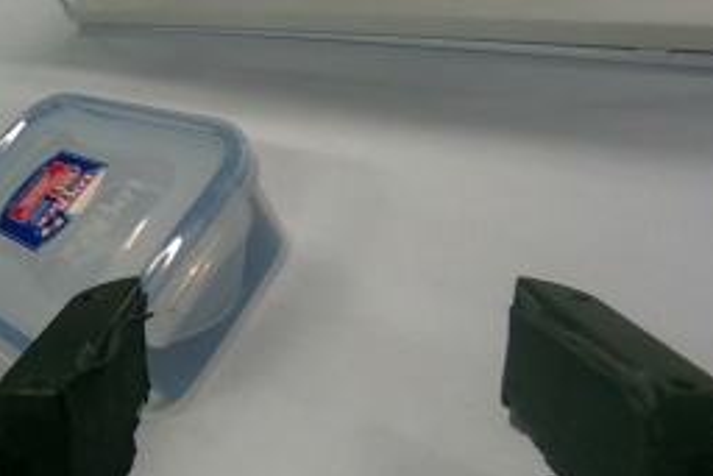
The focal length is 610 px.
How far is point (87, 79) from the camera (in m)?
0.350
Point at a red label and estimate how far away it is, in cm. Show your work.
Position in the image: (48, 196)
Edge pixels: (12, 238), (91, 159)
Span in pixels = √((91 - 12)² + (238 - 159)²) = 112 px
True span ≈ 3.7 cm
Distance from the camera = focal length · true span / span in pixels = 610 · 3.7 / 112 = 20.2 cm
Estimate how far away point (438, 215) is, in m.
0.201
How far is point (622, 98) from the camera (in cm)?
19.5
